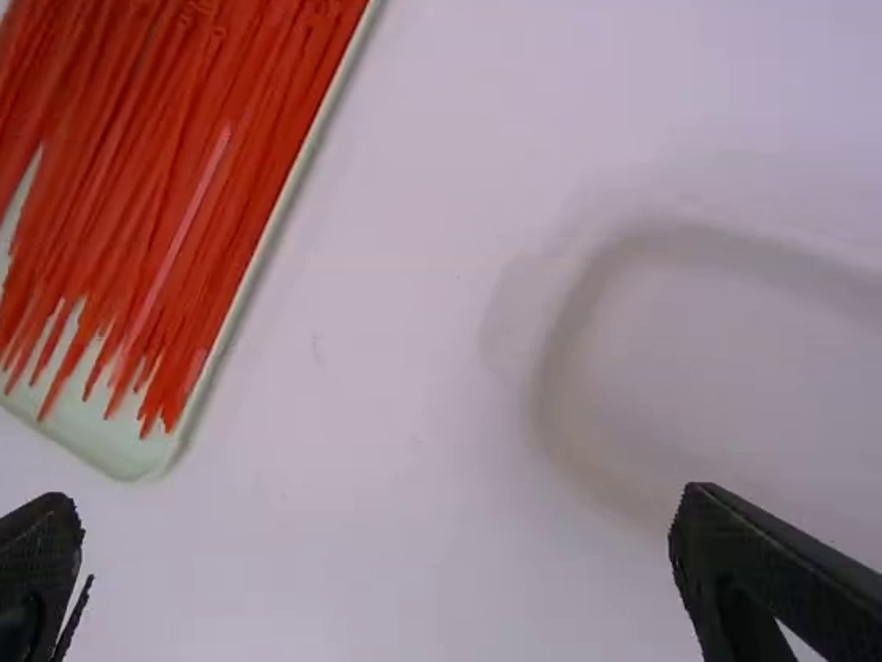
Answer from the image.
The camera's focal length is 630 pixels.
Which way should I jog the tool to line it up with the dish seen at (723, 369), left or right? right
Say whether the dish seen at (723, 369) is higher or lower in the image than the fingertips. higher
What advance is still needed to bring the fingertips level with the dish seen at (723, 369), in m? approximately 0.175 m
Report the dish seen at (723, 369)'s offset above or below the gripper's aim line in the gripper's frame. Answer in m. down 0.084 m
